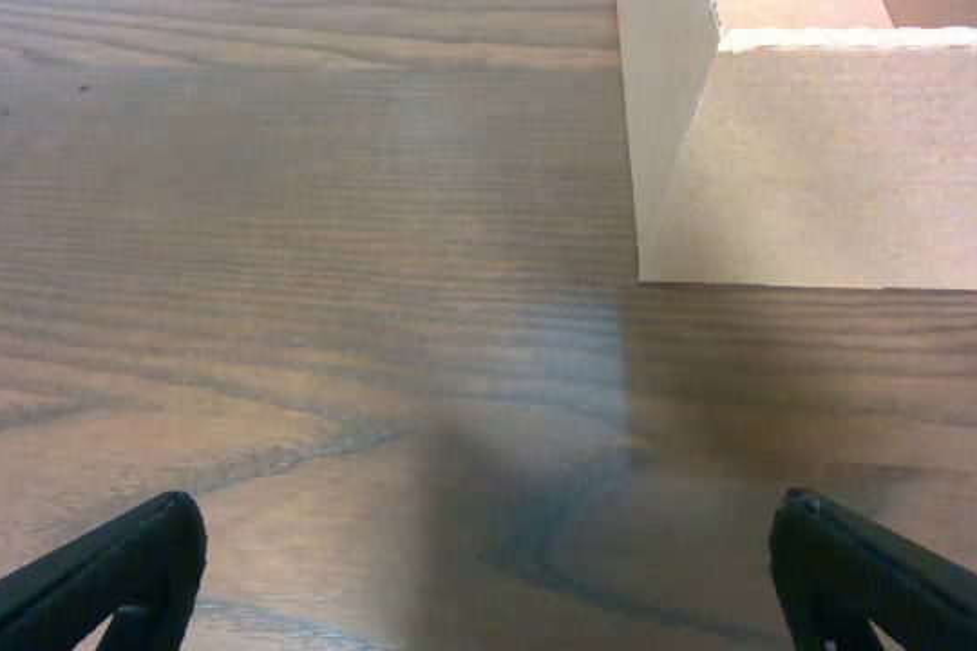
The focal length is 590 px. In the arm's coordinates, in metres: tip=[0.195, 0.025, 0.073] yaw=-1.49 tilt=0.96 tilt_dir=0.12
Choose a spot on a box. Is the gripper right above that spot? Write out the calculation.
Box: pixel (845, 123)
Going straight down, the gripper lands at: (501, 596)
Gap right in the image: about 0.091 m
Gap up in the image: about 0.101 m
Image right, in the arm's axes = (cos(yaw), sin(yaw)) = (cos(-1.49), sin(-1.49)) = (0.081, -0.997)
Image up, in the arm's axes = (-sin(yaw), cos(yaw)) = (0.997, 0.081)
Move = gap right * image right + gap up * image up = 0.091 * (0.081, -0.997) + 0.101 * (0.997, 0.081) = (0.108, -0.083) m
Target = tip + move = (0.195, 0.025) + (0.108, -0.083) = (0.303, -0.058) m
Length of the move = sqrt(0.108^2 + (-0.083)^2) = 0.136 m
Lined up (within 0.02 m)? 0.136 >= 0.02, so no
